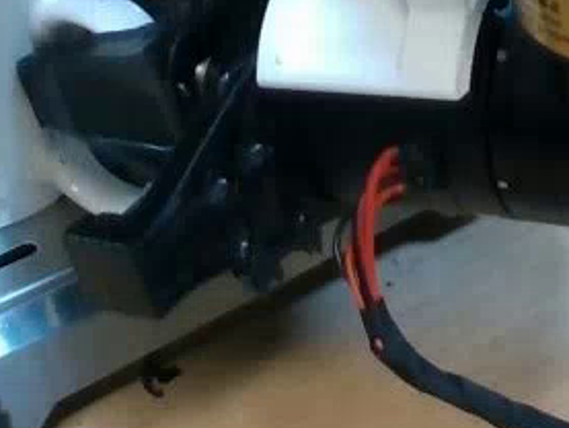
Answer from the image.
Input: Of the two, point (413, 21) and point (192, 367), which is closest to the camera? Reply in plain English.
Output: Of point (413, 21) and point (192, 367), the camera is closer to point (413, 21).
Input: At what distance from the camera does point (183, 204) appear? Reply in plain English.
Output: Along the camera's viewing axis, point (183, 204) is 26.3 centimetres out.
Input: Hey, which is nearer the camera, point (467, 260) or point (192, 21)? Reply in plain English.
Output: Checking point (467, 260) against point (192, 21), the one with less depth is point (192, 21).
Input: Guess how far point (319, 42) is from the lens. Reply in plain English.
Output: Along the camera's viewing axis, point (319, 42) is 27.0 centimetres out.
Input: Give me the direct distance from point (126, 42) to point (192, 367). Reply in plain English.
Output: Taking depth into account, point (126, 42) and point (192, 367) are 14.7 centimetres apart.
Input: Tell me how far into the scene point (126, 42) sits, measured from the camera. Reply in plain English.
Output: From the viewpoint of this photo, point (126, 42) is 30.6 centimetres away.
Input: Please estimate how far point (183, 204) lies from point (413, 21). Reply in plain English.
Output: Taking depth into account, point (183, 204) and point (413, 21) are 6.1 centimetres apart.
